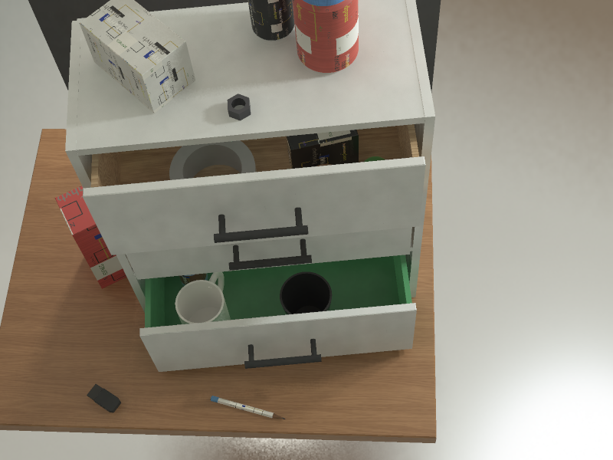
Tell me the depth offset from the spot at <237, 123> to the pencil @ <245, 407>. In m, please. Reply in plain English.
By about 0.35 metres.

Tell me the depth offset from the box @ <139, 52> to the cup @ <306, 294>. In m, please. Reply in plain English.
By about 0.42 metres.

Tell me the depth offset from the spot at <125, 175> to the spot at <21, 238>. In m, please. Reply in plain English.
By about 0.35 metres.

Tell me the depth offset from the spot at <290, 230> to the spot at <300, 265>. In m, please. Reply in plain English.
By about 0.43 metres.

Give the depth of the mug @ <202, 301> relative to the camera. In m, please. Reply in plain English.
About 1.53 metres.

